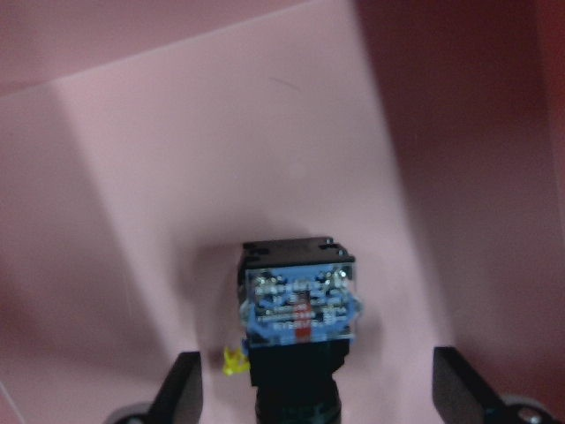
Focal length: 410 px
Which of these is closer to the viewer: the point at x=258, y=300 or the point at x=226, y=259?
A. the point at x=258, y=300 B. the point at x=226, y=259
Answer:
A
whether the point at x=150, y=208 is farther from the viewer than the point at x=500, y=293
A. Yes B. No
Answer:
B
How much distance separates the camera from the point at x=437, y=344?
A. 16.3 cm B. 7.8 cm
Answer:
A
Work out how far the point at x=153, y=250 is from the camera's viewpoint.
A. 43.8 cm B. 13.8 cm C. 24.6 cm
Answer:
B
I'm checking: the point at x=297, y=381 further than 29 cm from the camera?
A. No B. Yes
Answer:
A
